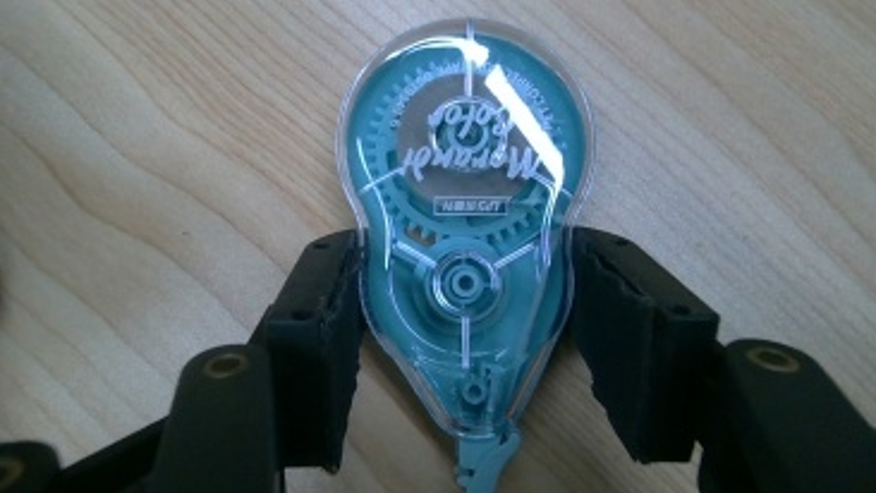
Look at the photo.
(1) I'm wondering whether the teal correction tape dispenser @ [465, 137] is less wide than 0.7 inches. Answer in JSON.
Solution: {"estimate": false}
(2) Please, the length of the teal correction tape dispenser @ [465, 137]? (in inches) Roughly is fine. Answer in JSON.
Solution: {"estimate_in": 3}
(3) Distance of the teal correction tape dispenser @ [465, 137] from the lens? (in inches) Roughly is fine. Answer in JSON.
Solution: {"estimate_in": 4}
